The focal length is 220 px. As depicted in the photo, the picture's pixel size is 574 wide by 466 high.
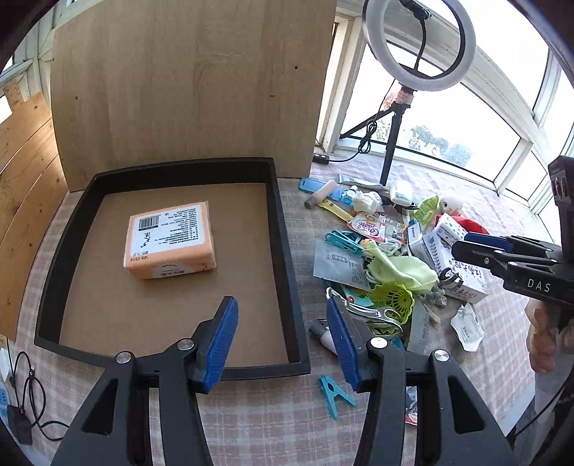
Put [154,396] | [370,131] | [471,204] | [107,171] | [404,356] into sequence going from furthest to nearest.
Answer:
[471,204]
[370,131]
[107,171]
[154,396]
[404,356]

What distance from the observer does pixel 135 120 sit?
273 millimetres

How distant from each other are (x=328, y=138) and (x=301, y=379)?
471 mm

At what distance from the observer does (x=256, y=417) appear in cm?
17.8

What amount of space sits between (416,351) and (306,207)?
0.905 feet

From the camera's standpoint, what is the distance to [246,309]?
0.820 ft

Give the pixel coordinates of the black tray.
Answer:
[283, 251]

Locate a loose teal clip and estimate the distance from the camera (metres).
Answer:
[334,394], 0.191 metres

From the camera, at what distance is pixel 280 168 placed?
1.272 ft

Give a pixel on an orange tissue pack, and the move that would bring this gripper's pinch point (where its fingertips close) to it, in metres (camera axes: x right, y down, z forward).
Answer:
(169, 244), offset (-0.132, -0.033, 0.098)

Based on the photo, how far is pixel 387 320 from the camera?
0.208 m

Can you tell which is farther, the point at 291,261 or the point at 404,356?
the point at 291,261

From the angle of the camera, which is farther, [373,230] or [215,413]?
[373,230]

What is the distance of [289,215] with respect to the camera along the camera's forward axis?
13.76 inches

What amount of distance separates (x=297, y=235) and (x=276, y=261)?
0.224ft

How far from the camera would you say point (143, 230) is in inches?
9.18

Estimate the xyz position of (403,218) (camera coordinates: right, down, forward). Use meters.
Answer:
(0.224, -0.045, 0.369)

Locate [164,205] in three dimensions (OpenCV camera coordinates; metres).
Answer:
(-0.200, -0.063, 0.328)

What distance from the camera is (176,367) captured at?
6.3 cm

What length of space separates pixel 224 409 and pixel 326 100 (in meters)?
0.556

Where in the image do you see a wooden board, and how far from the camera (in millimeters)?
[187, 82], 255 millimeters
